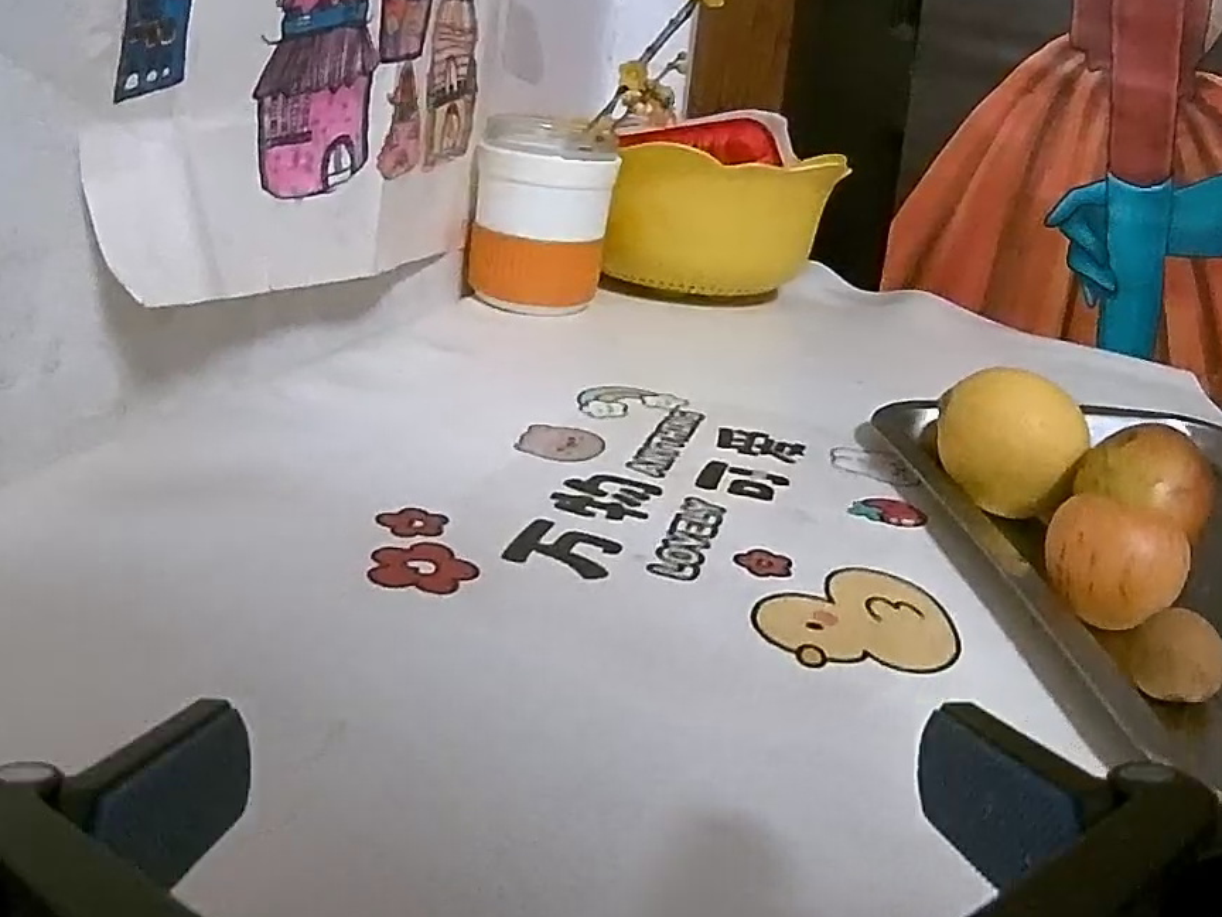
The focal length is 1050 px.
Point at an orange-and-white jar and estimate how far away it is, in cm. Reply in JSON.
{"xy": [539, 174], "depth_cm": 57.5}
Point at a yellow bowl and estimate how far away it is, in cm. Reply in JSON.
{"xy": [696, 225], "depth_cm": 64.4}
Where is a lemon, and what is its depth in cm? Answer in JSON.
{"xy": [1010, 436], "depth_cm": 36.0}
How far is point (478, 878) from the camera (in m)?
0.181
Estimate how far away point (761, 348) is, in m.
0.594
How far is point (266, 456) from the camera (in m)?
0.353
